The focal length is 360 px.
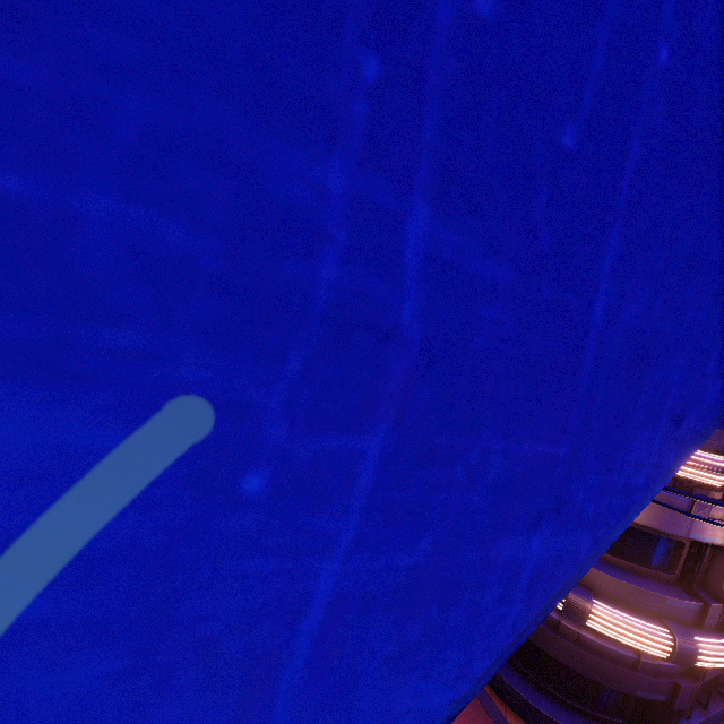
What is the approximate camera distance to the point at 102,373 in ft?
1.66

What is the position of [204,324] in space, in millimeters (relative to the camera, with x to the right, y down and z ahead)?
(-239, -58, 549)

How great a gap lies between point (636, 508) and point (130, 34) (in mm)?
1654

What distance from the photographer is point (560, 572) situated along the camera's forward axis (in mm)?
1072

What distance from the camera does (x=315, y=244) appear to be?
0.60 metres

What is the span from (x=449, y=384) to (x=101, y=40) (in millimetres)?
744

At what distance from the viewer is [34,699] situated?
55cm

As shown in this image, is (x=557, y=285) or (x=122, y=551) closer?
(x=122, y=551)

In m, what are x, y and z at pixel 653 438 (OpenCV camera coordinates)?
(0.92, 0.24, 1.15)

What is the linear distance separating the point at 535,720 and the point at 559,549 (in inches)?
584

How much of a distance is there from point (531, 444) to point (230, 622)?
29.9 inches

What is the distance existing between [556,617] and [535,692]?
2.61 meters

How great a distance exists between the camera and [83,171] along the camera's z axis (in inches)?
18.1

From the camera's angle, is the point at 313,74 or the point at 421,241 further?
the point at 421,241

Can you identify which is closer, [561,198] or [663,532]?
[561,198]

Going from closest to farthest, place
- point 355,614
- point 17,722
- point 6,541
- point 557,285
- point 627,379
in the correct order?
point 6,541 < point 17,722 < point 355,614 < point 557,285 < point 627,379

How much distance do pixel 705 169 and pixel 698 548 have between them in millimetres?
13766

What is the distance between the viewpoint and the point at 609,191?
0.86m

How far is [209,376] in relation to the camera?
0.57 meters

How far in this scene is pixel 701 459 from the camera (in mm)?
8805

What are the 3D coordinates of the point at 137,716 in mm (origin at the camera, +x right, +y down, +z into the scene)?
(-385, 608, 621)

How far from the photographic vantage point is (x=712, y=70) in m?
0.93

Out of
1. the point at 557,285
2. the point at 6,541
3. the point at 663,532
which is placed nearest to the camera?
the point at 6,541
